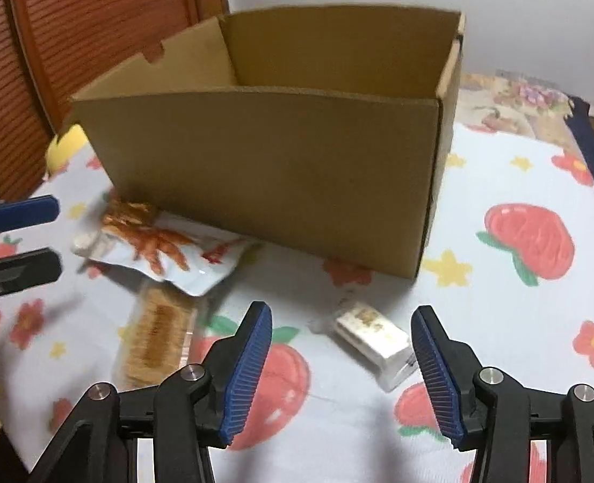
Give the pixel coordinates of a cardboard box. x=295, y=168
Point x=246, y=6 or point x=356, y=60, farther from camera? point x=246, y=6
What's the 3D distance point x=502, y=381 to point x=330, y=35? Report lengths in centimeters. Number only. 36.2
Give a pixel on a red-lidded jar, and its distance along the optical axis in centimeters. No red-lidded jar in view.
Locate the strawberry-print cloth with one point. x=511, y=325
For point x=512, y=199 and the small snack bar at x=374, y=339, whose distance to the camera is larger? point x=512, y=199
